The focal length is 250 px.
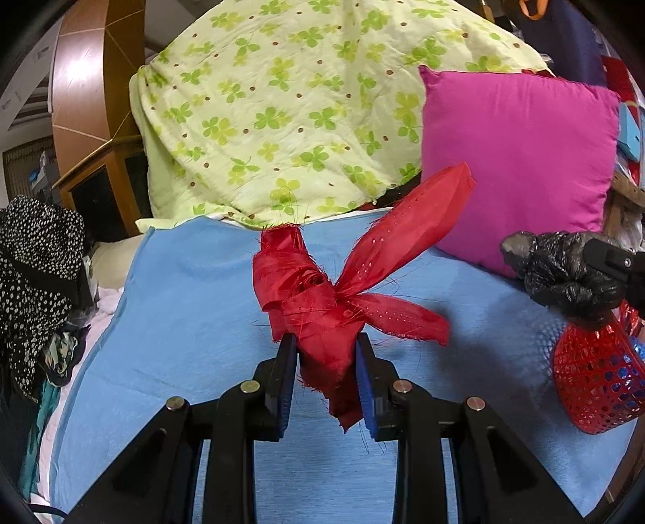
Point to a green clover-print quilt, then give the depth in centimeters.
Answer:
[290, 101], 75.5 centimeters

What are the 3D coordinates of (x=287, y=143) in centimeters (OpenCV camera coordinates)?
(-12.2, -48.4, 80.7)

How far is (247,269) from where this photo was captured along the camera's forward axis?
1.628 ft

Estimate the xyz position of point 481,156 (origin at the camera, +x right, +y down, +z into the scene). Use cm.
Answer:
(24.9, -18.5, 28.9)

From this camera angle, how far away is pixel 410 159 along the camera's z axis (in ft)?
2.248

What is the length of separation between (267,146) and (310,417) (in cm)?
86.7

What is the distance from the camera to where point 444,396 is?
21.8cm

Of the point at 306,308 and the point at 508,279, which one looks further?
the point at 508,279

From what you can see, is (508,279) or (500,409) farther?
(508,279)

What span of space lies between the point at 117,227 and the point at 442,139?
1119 millimetres

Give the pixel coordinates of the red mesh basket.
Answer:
(597, 387)

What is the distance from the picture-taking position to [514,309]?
286 millimetres

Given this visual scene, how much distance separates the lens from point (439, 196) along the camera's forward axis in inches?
4.54

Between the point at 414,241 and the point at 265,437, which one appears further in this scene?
the point at 414,241

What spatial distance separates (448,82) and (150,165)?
42.07 inches

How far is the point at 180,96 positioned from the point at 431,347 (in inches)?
44.59

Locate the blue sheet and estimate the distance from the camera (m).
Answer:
(182, 323), 0.382 m

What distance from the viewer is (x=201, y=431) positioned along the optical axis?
62mm

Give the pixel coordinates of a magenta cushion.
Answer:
(520, 161)

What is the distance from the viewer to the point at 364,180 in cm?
79.1

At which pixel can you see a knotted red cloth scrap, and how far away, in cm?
[323, 298], 12.1 cm

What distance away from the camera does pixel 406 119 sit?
593 millimetres
